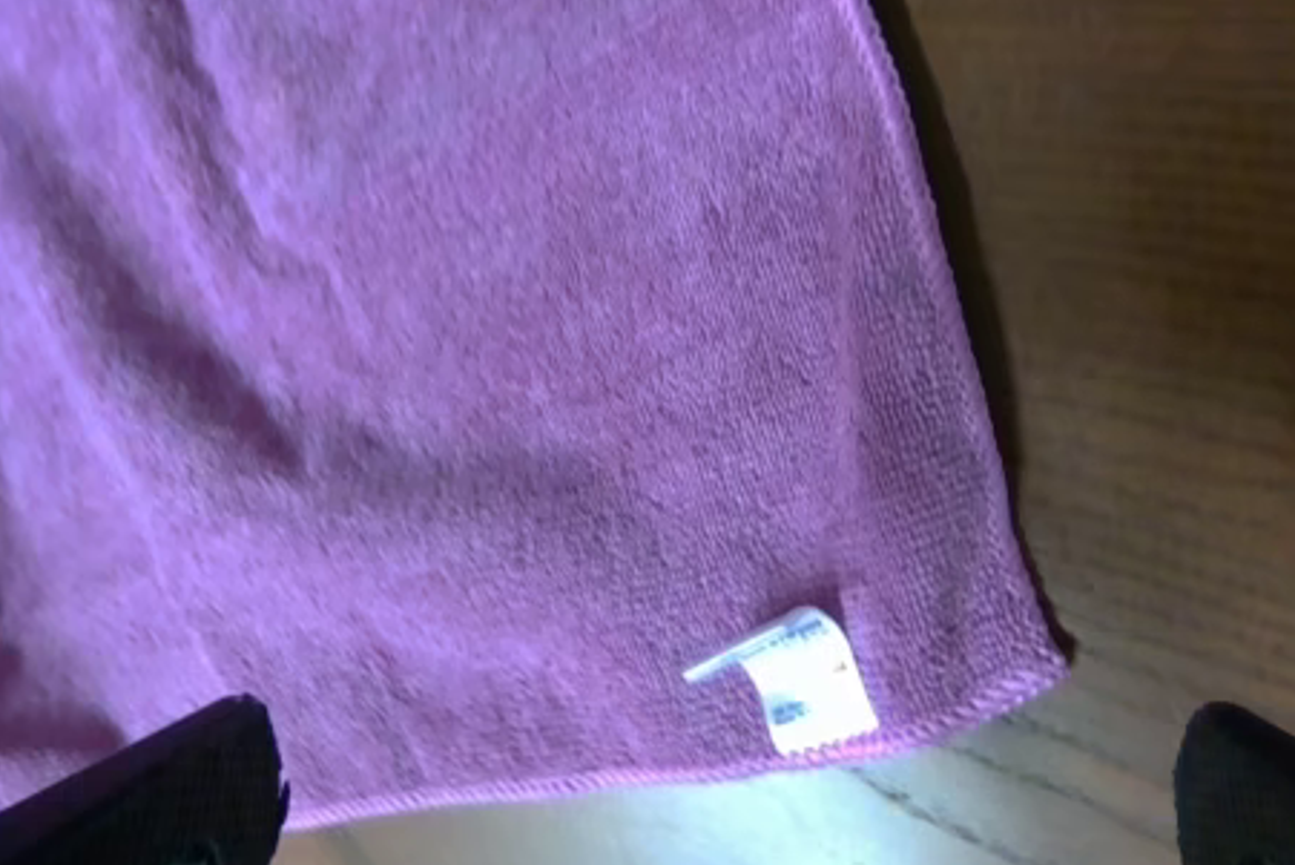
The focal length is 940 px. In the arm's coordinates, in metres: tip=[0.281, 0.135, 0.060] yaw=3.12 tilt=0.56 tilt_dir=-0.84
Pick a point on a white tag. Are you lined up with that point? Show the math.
White tag: pixel (793, 656)
Going straight down, the gripper lands at: (877, 630)
Offset right in the picture ≈ -0.016 m
Offset up in the picture ≈ -0.006 m
Picture right, in the arm's axes = (cos(yaw), sin(yaw)) = (cos(3.12), sin(3.12)) = (-1.000, 0.022)
Picture up, in the arm's axes = (-sin(yaw), cos(yaw)) = (-0.022, -1.000)
Move = offset right × picture right + offset up × picture up = -0.016 × (-1.000, 0.022) + (-0.006) × (-0.022, -1.000) = (0.016, 0.006) m
Goal = tip + move = (0.281, 0.135) + (0.016, 0.006) = (0.297, 0.141) m
Distance to move = √(0.016² + 0.006²) = 0.017 m
Lined up (within 0.02 m)? 0.017 < 0.02, so yes
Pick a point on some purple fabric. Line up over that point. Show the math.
Purple fabric: pixel (443, 369)
Going straight down, the gripper lands at: (877, 630)
Offset right in the picture ≈ -0.092 m
Offset up in the picture ≈ 0.045 m
Picture right, in the arm's axes = (cos(yaw), sin(yaw)) = (cos(3.12), sin(3.12)) = (-1.000, 0.022)
Picture up, in the arm's axes = (-sin(yaw), cos(yaw)) = (-0.022, -1.000)
Move = offset right × picture right + offset up × picture up = -0.092 × (-1.000, 0.022) + 0.045 × (-0.022, -1.000) = (0.091, -0.047) m
Goal = tip + move = (0.281, 0.135) + (0.091, -0.047) = (0.372, 0.088) m
Distance to move = √(0.091² + (-0.047)²) = 0.102 m
Lined up before the move (within 0.02 m)? 0.102 ≥ 0.02, so no
